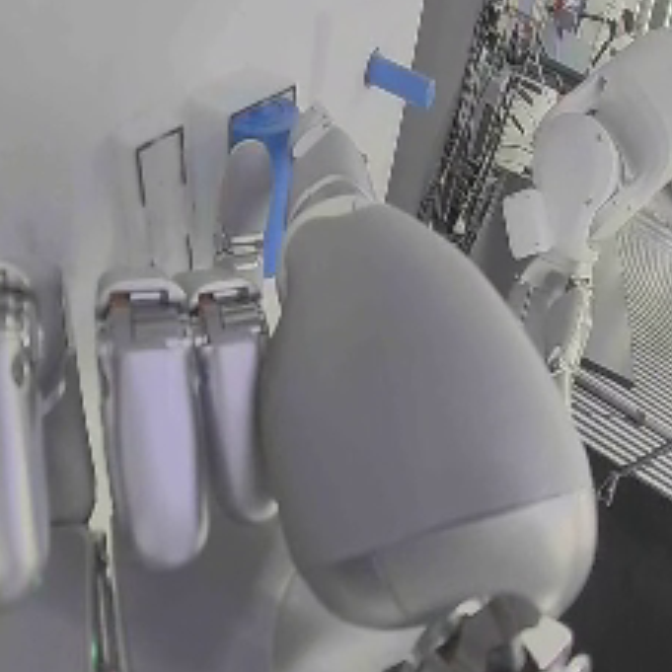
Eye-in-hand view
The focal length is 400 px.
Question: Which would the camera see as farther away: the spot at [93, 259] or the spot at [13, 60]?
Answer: the spot at [93, 259]

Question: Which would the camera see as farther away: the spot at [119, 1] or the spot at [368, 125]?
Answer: the spot at [368, 125]

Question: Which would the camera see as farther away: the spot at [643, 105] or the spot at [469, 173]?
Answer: the spot at [469, 173]

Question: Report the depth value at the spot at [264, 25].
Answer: 13.9 cm

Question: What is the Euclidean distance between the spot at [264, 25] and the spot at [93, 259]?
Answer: 10.1 cm

